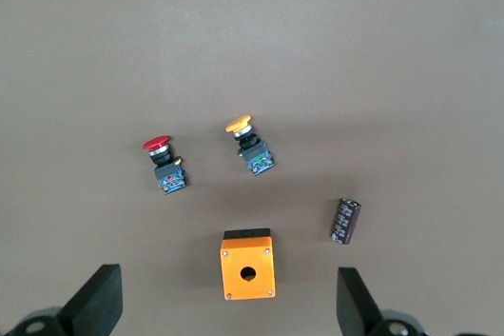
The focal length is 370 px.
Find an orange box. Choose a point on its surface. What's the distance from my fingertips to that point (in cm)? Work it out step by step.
Where the fingertips would meet: pixel (232, 276), depth ~ 16.4 cm
Orange box: pixel (247, 250), depth ~ 50.4 cm
Forward = object depth - fingertip depth = 50.4 - 16.4 = 34.0 cm
Right of the fingertips ~ -0.2 cm
Down from the fingertips ~ 8.9 cm
Distance = sqrt(forward**2 + right**2 + down**2) = sqrt(34.0**2 + (-0.2)**2 + 8.9**2) = 35.1 cm
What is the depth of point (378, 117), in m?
0.533
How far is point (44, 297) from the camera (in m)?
0.587
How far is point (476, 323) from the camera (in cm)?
59.8
